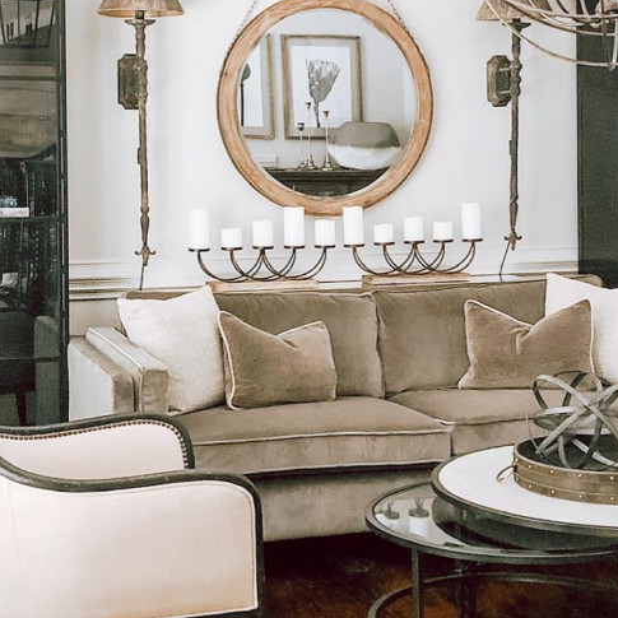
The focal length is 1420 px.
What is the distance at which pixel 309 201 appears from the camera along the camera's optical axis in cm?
511

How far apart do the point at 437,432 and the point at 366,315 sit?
2.20 feet

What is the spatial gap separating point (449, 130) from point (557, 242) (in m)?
0.60

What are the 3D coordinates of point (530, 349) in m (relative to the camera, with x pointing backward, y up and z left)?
(-4.61, -0.13, -0.72)

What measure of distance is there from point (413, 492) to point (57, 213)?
5.44 ft

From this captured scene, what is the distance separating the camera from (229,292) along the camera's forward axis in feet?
15.3

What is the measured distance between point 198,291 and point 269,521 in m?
0.82

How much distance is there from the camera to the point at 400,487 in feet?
13.0

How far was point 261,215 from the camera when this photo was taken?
5.11 metres

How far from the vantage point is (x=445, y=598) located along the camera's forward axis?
153 inches

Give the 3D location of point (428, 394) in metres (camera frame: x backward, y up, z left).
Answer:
(-4.62, -0.28, -0.39)

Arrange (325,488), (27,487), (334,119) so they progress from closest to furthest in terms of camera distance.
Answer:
(27,487)
(325,488)
(334,119)

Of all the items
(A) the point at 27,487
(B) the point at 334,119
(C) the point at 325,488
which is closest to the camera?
(A) the point at 27,487

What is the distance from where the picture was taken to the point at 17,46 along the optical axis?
4.51m

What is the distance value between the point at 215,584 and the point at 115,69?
254 centimetres

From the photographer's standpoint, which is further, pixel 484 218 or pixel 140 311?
pixel 484 218

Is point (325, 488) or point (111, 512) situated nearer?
point (111, 512)

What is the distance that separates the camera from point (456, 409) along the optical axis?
435 centimetres

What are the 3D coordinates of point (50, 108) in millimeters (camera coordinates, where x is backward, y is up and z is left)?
(-4543, 632, 814)

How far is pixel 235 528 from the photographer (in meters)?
2.84

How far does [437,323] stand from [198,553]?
6.90 ft

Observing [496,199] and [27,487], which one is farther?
[496,199]

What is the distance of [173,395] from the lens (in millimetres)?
4342
